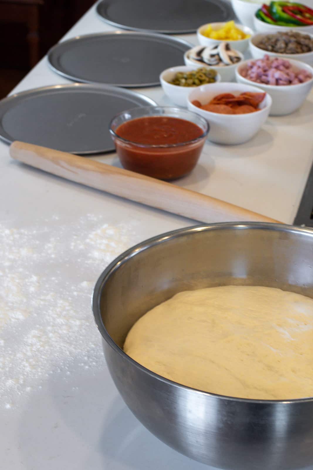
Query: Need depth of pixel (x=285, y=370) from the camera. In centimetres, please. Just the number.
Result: 102
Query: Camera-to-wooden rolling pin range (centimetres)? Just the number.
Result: 135
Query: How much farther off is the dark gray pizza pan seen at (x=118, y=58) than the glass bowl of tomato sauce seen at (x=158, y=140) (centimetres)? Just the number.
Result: 44
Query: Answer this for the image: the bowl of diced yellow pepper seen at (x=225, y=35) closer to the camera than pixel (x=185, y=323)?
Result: no
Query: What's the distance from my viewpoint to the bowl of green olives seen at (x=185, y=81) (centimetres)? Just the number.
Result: 161
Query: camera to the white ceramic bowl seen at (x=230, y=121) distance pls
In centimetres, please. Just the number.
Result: 148
